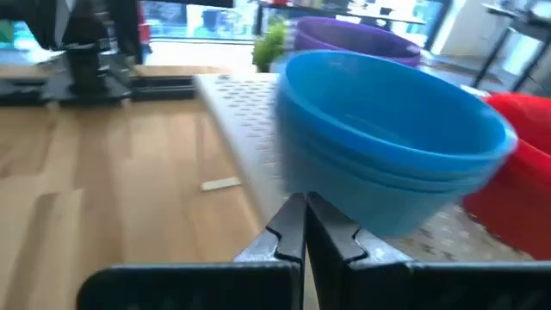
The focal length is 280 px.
Which one are the fingertips closer to: the blue bowl at pixel column 383, row 108 or the purple bowl at pixel column 322, row 34?
Answer: blue bowl
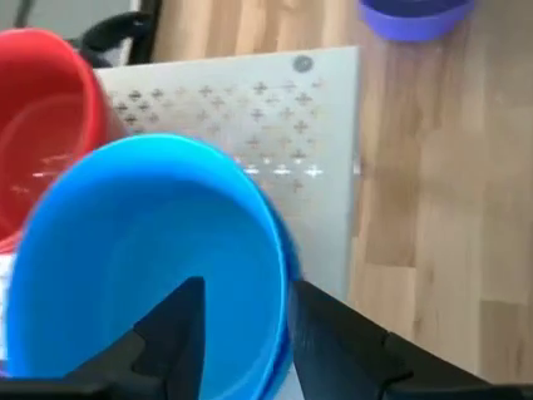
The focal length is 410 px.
Which one are the fingertips closer to: the red bowl at pixel column 16, row 117 or the blue bowl at pixel column 156, row 217?
Answer: blue bowl
